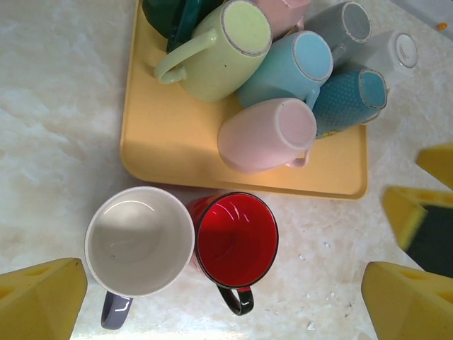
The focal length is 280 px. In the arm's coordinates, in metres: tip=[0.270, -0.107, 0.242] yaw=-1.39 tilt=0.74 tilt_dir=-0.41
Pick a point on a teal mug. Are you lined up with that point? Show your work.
Teal mug: at (350, 99)
Going straight down, the gripper lands at: (125, 231)
Gap right in the image ~ 0.236 m
Gap up in the image ~ 0.156 m
Image right, in the arm's axes = (cos(yaw), sin(yaw)) = (cos(-1.39), sin(-1.39)) = (0.180, -0.984)
Image up, in the arm's axes = (-sin(yaw), cos(yaw)) = (0.984, 0.180)
Move = gap right * image right + gap up * image up = 0.236 * (0.180, -0.984) + 0.156 * (0.984, 0.180) = (0.196, -0.204) m
Goal = tip + move = (0.270, -0.107) + (0.196, -0.204) = (0.466, -0.311) m
Length of the move = sqrt(0.196**2 + (-0.204)**2) = 0.283 m
Lined up (within 0.02 m)? 0.283 >= 0.02, so no
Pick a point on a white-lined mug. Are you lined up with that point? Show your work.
White-lined mug: at (139, 241)
Going straight down, the gripper lands at: (125, 231)
Gap right in the image ~ 0.015 m
Gap up in the image ~ -0.012 m
Image right, in the arm's axes = (cos(yaw), sin(yaw)) = (cos(-1.39), sin(-1.39)) = (0.180, -0.984)
Image up, in the arm's axes = (-sin(yaw), cos(yaw)) = (0.984, 0.180)
Move = gap right * image right + gap up * image up = 0.015 * (0.180, -0.984) + (-0.012) * (0.984, 0.180) = (-0.009, -0.017) m
Goal = tip + move = (0.270, -0.107) + (-0.009, -0.017) = (0.261, -0.124) m
Length of the move = sqrt((-0.009)**2 + (-0.017)**2) = 0.019 m
Lined up (within 0.02 m)? 0.019 < 0.02, so yes
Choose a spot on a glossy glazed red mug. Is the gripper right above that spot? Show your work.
Glossy glazed red mug: at (235, 241)
Going straight down, the gripper lands at: (125, 231)
Gap right in the image ~ 0.123 m
Gap up in the image ~ -0.014 m
Image right, in the arm's axes = (cos(yaw), sin(yaw)) = (cos(-1.39), sin(-1.39)) = (0.180, -0.984)
Image up, in the arm's axes = (-sin(yaw), cos(yaw)) = (0.984, 0.180)
Move = gap right * image right + gap up * image up = 0.123 * (0.180, -0.984) + (-0.014) * (0.984, 0.180) = (0.008, -0.124) m
Goal = tip + move = (0.270, -0.107) + (0.008, -0.124) = (0.278, -0.231) m
Length of the move = sqrt(0.008**2 + (-0.124)**2) = 0.124 m
Lined up (within 0.02 m)? 0.124 >= 0.02, so no
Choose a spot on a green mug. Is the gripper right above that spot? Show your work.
Green mug: at (220, 53)
Going straight down, the gripper lands at: (125, 231)
Gap right in the image ~ 0.063 m
Gap up in the image ~ 0.169 m
Image right, in the arm's axes = (cos(yaw), sin(yaw)) = (cos(-1.39), sin(-1.39)) = (0.180, -0.984)
Image up, in the arm's axes = (-sin(yaw), cos(yaw)) = (0.984, 0.180)
Move = gap right * image right + gap up * image up = 0.063 * (0.180, -0.984) + 0.169 * (0.984, 0.180) = (0.178, -0.032) m
Goal = tip + move = (0.270, -0.107) + (0.178, -0.032) = (0.448, -0.139) m
Length of the move = sqrt(0.178**2 + (-0.032)**2) = 0.181 m
Lined up (within 0.02 m)? 0.181 >= 0.02, so no
